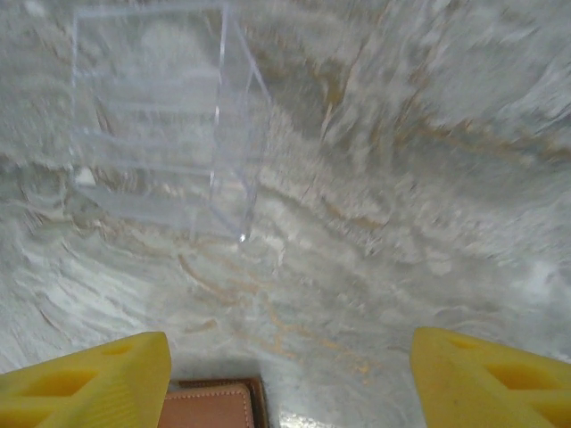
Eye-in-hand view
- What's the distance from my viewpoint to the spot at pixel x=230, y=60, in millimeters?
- 237 millimeters.
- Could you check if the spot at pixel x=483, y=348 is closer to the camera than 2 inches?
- No.
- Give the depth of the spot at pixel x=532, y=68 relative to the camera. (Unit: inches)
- 7.0 inches.
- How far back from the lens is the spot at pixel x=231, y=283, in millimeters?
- 220 millimeters.
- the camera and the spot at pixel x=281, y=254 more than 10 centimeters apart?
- Yes.
